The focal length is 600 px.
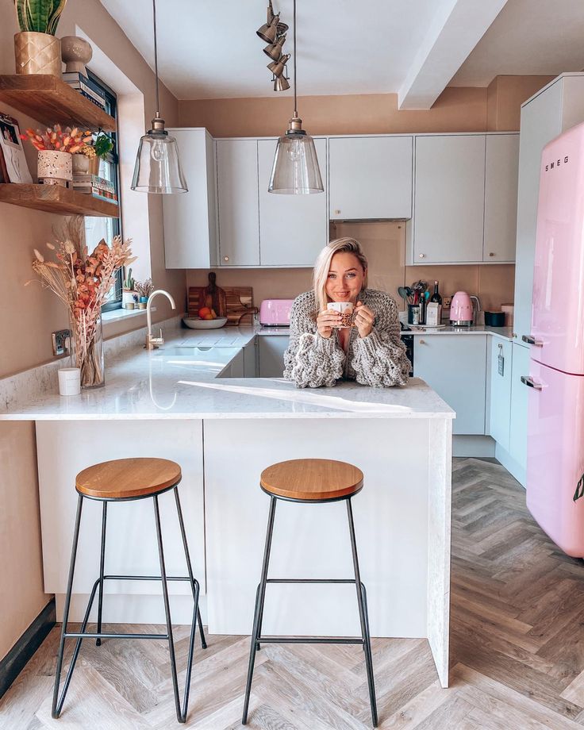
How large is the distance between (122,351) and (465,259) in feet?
8.48

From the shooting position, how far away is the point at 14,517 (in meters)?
2.00

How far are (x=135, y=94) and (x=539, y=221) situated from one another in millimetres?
2512

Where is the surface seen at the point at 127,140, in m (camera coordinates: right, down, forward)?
(-1.04, -1.42, 3.80)

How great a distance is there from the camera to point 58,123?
90.8 inches

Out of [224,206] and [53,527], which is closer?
[53,527]

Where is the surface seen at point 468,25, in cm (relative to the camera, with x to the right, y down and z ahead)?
(88, -168, 299)

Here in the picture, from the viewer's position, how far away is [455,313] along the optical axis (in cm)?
447

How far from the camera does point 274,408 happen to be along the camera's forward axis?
1895mm

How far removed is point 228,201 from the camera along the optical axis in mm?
4488

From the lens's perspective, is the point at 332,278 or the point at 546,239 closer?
the point at 332,278

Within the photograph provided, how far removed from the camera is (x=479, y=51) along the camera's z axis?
3.89m

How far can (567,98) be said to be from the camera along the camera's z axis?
2.88 meters

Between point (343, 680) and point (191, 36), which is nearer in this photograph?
point (343, 680)

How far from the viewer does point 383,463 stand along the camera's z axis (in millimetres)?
2055

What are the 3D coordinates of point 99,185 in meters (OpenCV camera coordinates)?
(-0.74, -0.69, 2.31)

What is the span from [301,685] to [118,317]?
2092 millimetres

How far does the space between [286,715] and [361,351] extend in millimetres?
1194

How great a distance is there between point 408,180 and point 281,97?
1205 mm

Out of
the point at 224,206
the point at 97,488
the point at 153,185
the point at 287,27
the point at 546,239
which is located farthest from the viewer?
the point at 224,206

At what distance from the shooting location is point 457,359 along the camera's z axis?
420 centimetres

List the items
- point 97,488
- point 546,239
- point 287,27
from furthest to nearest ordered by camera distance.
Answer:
point 287,27, point 546,239, point 97,488

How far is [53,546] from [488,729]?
1.53 meters
